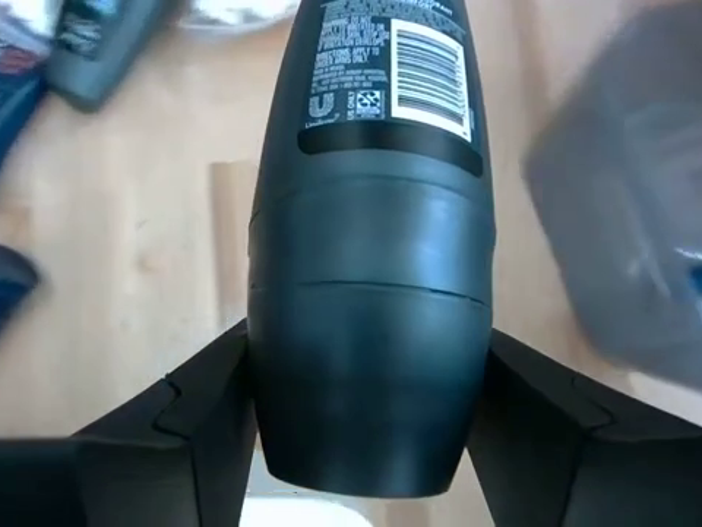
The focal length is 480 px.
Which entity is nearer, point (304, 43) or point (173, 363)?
point (304, 43)

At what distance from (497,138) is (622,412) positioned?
19.9 centimetres

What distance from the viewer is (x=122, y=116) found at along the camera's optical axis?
0.23 meters

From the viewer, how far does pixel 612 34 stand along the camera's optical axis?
257mm

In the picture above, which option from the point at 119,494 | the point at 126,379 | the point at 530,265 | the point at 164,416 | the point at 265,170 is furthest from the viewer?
the point at 530,265

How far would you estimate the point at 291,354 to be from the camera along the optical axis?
0.242 feet

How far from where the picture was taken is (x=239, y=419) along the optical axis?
79 mm

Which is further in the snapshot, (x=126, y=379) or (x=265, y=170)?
(x=126, y=379)

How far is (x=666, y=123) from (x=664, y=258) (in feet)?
0.23

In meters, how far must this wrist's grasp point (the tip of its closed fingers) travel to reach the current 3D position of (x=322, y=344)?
0.04

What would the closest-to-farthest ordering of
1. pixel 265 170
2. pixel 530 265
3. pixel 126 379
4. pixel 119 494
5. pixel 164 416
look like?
pixel 119 494 < pixel 164 416 < pixel 265 170 < pixel 126 379 < pixel 530 265

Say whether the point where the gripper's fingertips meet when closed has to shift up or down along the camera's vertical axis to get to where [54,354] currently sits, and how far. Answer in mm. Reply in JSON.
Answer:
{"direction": "down", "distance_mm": 25}

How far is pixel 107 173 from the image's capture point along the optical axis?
0.23m

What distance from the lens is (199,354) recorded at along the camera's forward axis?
0.08m

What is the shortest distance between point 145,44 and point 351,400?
23.8 centimetres

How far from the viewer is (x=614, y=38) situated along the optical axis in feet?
0.84

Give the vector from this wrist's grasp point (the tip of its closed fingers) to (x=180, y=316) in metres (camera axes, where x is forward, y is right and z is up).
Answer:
(0.109, -0.083, -0.007)

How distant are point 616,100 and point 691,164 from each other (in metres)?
0.05

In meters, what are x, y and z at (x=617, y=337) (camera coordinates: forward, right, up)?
(0.232, 0.125, -0.035)

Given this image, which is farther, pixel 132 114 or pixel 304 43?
pixel 132 114

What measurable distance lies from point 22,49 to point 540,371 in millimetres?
267

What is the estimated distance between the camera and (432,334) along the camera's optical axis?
0.07 metres

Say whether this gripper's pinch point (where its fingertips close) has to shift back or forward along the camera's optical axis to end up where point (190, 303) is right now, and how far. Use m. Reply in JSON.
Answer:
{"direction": "forward", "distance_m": 0.110}

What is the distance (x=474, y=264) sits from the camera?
0.08 meters

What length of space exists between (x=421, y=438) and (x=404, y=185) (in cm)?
3.9

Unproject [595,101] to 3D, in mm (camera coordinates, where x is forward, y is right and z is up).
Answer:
(250, 124, 82)

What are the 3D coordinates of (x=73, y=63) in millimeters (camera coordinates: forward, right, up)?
(212, -129, 93)
